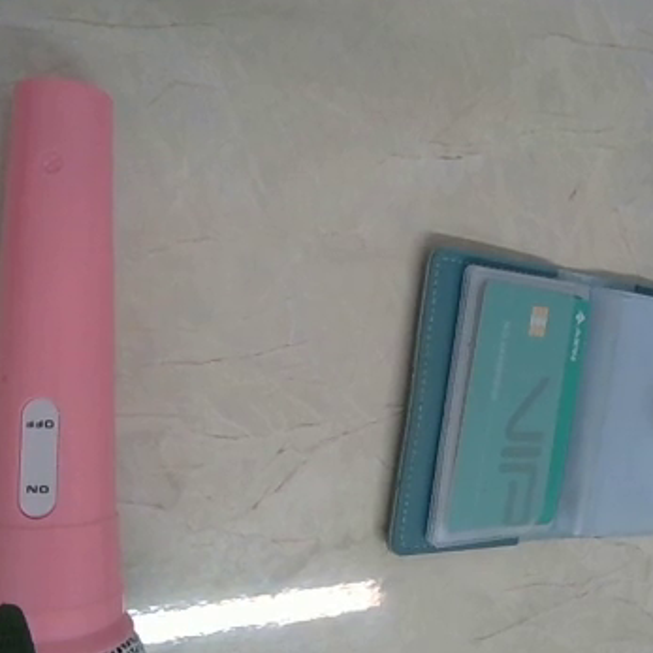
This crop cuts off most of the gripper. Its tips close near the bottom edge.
> Q: how far are the fingertips from the mic at pixel [46, 556], in millimetres? Just the number.
105
